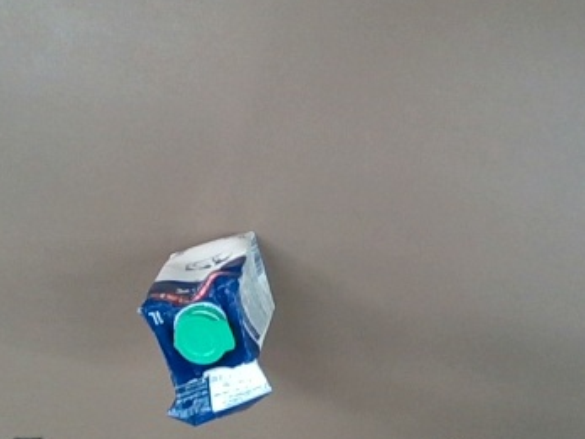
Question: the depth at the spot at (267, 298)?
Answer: Somewhere near 53.0 cm.

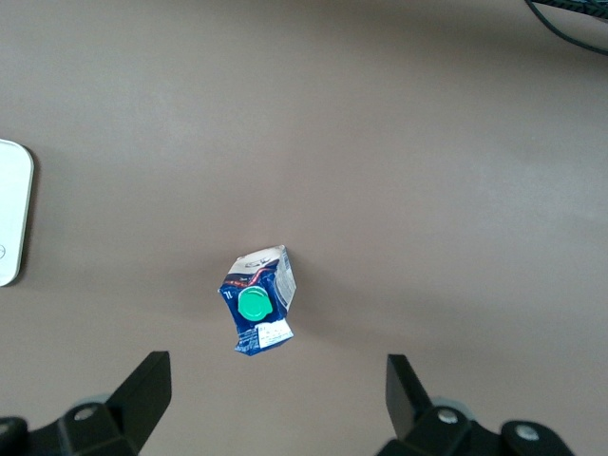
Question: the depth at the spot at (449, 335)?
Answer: Somewhere near 56.9 cm.

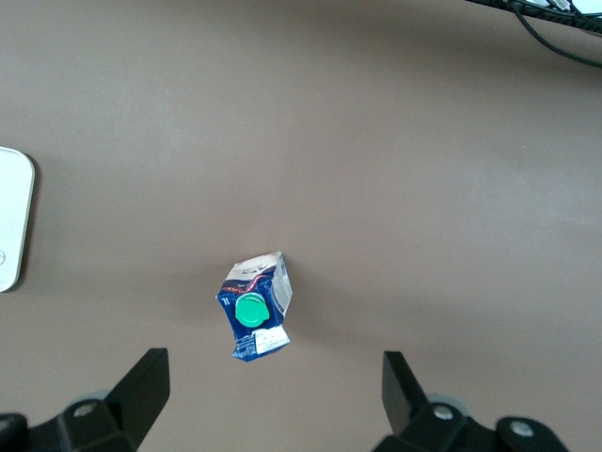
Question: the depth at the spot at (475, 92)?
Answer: Somewhere near 54.4 cm.

